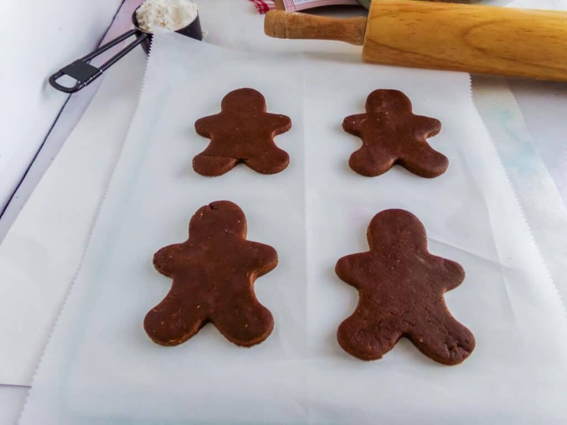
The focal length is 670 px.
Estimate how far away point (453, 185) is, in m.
0.439
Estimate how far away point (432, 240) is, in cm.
41.3
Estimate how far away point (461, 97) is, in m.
0.494
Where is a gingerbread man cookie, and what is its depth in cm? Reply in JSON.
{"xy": [402, 293], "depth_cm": 38.4}
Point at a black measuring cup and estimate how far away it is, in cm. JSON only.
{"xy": [94, 72], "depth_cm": 48.6}
